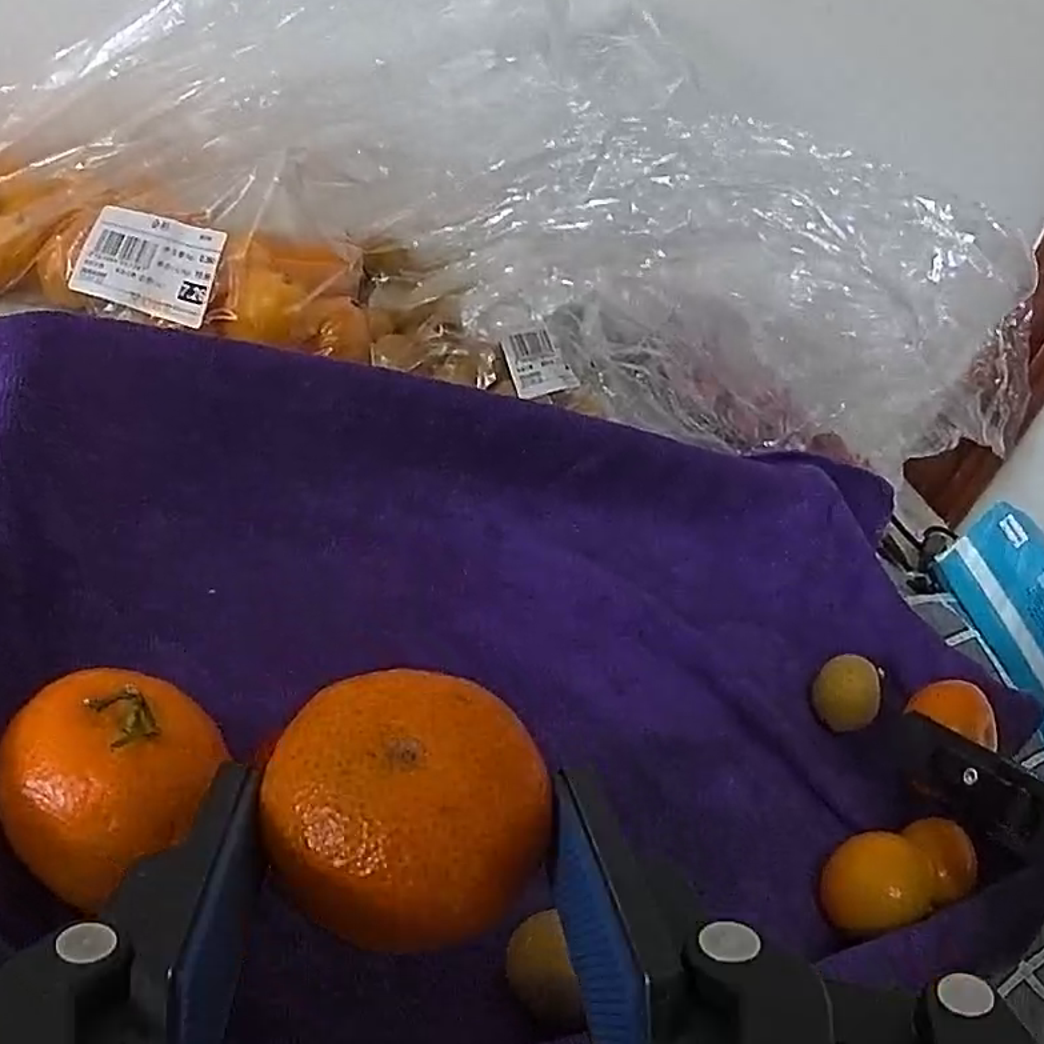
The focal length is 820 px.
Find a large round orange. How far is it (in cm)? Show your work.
Position in the image: (407, 792)
Edge pixels: (262, 816), (550, 804)
Apparent size = sqrt((550 - 262)^2 + (816 - 804)^2) = 288 px
True size ≈ 3.9 cm
Depth = focal length * true size / apparent size = 820 * 3.9 / 288 = 11.1 cm
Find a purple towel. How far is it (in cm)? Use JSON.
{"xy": [252, 527], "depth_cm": 22.5}
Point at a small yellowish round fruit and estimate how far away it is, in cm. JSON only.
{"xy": [844, 690], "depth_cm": 25.5}
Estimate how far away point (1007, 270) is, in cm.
24.9
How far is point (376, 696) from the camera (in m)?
0.115
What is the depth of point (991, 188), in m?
0.444
